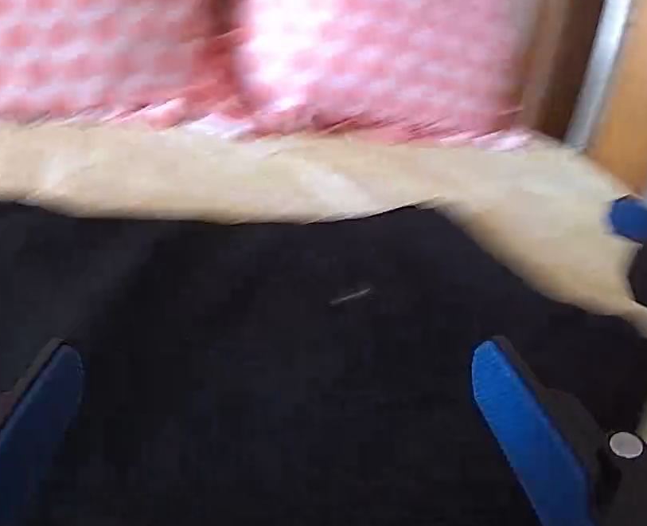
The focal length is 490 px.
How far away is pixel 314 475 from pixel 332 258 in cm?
13.8

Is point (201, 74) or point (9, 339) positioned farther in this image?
point (201, 74)

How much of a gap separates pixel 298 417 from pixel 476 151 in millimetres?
483

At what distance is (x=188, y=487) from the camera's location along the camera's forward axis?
0.161 metres

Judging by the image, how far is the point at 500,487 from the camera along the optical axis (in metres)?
0.187

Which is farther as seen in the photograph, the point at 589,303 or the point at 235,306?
the point at 589,303

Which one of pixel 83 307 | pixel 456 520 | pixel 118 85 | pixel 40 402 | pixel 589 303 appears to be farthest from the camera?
pixel 118 85

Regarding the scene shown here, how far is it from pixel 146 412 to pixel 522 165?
53.8 cm

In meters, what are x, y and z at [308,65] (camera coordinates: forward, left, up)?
(0.503, 0.014, 0.215)

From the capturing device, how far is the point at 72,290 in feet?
0.720

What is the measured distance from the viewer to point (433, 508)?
0.577 feet

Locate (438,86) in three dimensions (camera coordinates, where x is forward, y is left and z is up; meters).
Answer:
(0.555, -0.144, 0.211)

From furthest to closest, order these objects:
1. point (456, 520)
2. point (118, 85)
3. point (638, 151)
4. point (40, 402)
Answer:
point (638, 151) > point (118, 85) > point (456, 520) > point (40, 402)

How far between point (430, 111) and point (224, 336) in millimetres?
447

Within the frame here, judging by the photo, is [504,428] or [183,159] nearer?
[504,428]

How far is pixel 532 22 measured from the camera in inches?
30.65

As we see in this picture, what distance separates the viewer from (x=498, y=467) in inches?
7.72

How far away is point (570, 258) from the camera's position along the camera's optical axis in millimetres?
398

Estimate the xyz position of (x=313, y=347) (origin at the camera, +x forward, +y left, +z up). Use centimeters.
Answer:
(23.4, 0.5, -4.1)

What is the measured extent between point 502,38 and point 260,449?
0.608m

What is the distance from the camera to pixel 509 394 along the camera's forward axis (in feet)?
0.333

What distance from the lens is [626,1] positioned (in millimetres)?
1273

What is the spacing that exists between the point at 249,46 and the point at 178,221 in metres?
0.321
